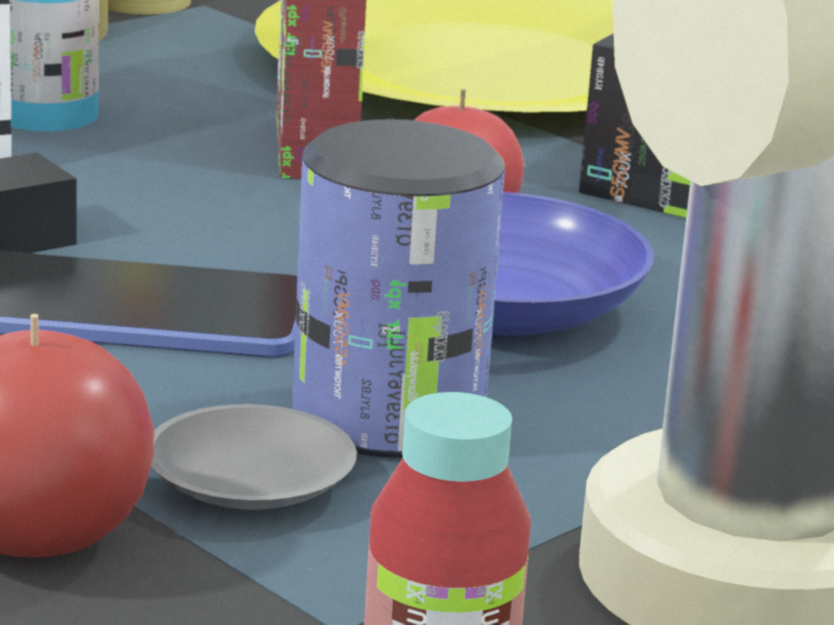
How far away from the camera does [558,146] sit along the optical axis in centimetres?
117.3

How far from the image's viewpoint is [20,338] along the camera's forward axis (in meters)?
0.737

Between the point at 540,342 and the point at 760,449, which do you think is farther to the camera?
the point at 540,342

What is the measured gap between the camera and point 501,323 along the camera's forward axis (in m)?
0.910

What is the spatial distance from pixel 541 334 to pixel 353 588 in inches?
9.10

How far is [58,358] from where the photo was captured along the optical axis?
28.62 inches

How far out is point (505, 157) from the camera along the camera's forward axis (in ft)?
3.361

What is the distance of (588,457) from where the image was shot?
2.759 ft

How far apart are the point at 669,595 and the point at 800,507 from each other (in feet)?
0.167

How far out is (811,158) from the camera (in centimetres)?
66.1

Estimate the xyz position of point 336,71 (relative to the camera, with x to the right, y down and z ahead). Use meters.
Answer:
(-0.039, -0.116, 1.082)

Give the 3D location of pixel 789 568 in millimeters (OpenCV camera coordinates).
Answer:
(117, 80, 702)

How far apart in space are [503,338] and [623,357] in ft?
0.167

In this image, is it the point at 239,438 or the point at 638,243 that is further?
the point at 638,243

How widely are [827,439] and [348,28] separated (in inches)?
17.23

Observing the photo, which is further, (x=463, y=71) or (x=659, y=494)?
(x=463, y=71)

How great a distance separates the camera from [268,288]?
0.952 meters

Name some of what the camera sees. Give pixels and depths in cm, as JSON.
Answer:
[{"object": "bottle", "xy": [450, 521], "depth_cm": 62.0}, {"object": "bowl", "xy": [251, 455], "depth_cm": 81.8}]
